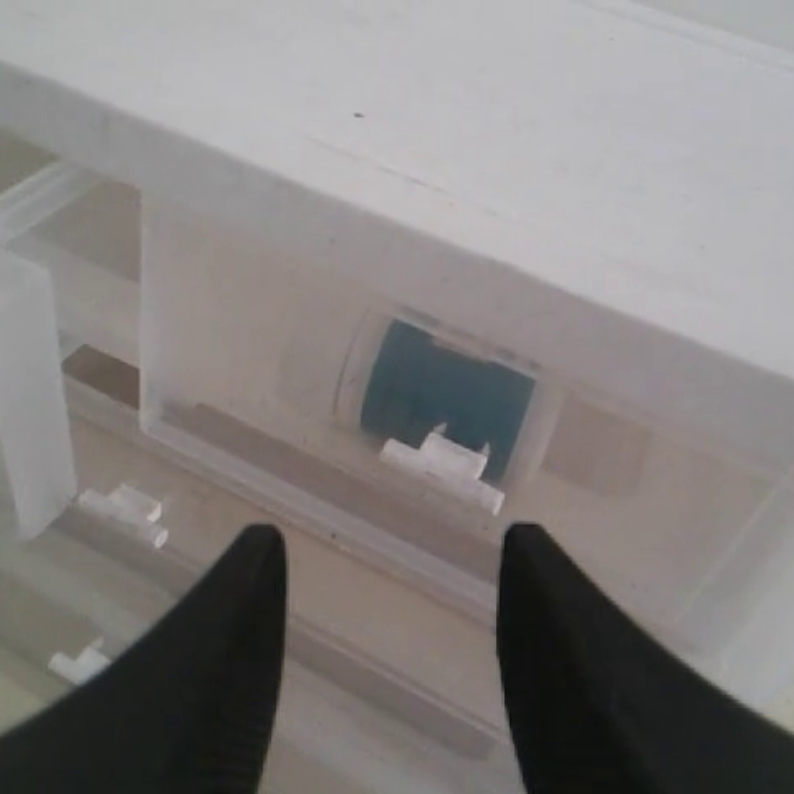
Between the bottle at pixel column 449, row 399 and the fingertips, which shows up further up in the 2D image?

The bottle at pixel column 449, row 399

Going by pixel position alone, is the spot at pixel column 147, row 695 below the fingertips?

Yes

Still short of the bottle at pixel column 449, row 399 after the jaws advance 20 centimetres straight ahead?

No

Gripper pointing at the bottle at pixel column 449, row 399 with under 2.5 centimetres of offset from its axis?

Yes

